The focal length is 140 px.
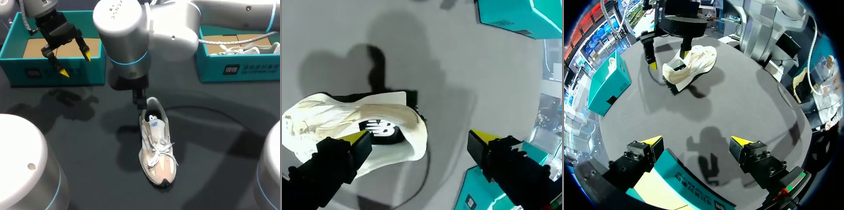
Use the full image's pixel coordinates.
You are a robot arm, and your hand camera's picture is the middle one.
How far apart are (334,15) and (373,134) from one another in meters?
0.220

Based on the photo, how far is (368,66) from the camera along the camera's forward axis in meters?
0.213

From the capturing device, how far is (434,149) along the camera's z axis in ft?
0.988

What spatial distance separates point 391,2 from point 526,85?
1.462 feet

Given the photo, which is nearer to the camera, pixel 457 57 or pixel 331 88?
pixel 331 88

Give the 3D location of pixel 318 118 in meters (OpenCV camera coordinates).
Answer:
(-0.155, 0.027, 0.162)

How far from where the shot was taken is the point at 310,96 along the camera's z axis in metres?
0.185

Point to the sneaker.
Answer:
(339,121)

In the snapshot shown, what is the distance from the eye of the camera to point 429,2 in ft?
0.669

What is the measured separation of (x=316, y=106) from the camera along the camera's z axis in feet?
0.539

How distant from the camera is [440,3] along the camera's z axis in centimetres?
21.0

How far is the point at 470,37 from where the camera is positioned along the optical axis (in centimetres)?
24.7

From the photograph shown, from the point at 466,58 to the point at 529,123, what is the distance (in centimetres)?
40.3

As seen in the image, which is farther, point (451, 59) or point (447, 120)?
point (447, 120)

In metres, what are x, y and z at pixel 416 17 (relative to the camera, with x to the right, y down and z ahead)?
(-0.009, -0.156, 0.208)

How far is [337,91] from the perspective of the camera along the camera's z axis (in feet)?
0.688

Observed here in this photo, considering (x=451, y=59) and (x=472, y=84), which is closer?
(x=451, y=59)

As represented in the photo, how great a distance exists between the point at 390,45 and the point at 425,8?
99mm
